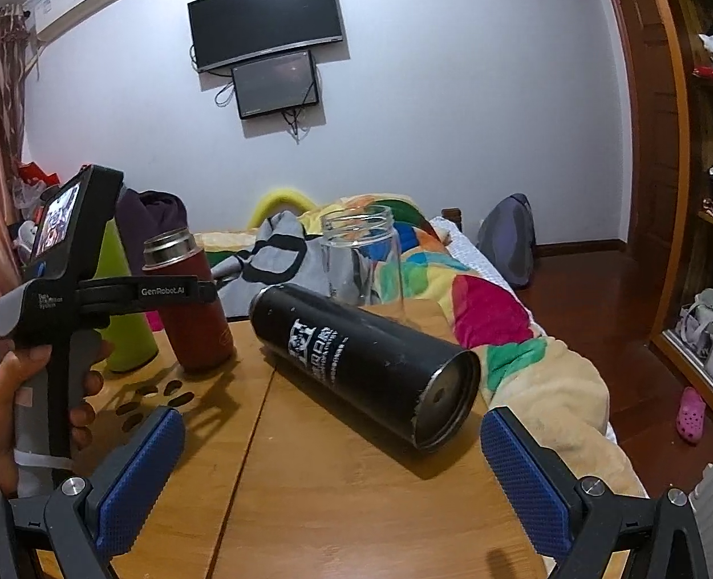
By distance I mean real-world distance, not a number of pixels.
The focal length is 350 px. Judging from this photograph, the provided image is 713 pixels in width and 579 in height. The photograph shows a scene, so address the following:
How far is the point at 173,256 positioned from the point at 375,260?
0.169 m

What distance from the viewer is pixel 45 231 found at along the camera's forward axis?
17.7 cm

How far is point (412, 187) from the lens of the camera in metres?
1.795

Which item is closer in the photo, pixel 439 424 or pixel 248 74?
pixel 439 424

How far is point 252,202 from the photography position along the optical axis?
179.2 centimetres

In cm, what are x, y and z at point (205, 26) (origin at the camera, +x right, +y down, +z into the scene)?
(-72.2, -135.4, 129.3)

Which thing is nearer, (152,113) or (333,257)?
(333,257)

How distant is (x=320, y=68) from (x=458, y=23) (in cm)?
77.9

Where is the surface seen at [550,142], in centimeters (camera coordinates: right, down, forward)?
(112.4, -85.1, 168.2)

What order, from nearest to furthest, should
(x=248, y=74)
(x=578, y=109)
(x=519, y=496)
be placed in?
(x=519, y=496), (x=248, y=74), (x=578, y=109)

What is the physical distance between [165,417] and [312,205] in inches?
70.22

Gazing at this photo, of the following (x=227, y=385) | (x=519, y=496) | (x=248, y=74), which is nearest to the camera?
(x=519, y=496)

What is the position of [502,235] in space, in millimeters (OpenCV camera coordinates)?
(735, -277, 1653)

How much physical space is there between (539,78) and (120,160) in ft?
7.904

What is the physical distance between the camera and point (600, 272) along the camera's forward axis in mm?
1754

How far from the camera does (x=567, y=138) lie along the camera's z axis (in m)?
1.666

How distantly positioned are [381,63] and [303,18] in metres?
0.452

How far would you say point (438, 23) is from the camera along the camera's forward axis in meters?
1.401

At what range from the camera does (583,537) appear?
0.159 feet

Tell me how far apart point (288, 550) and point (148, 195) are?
1.207 m

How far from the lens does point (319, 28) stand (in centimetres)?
135.8

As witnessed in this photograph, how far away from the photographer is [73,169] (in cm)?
157.1
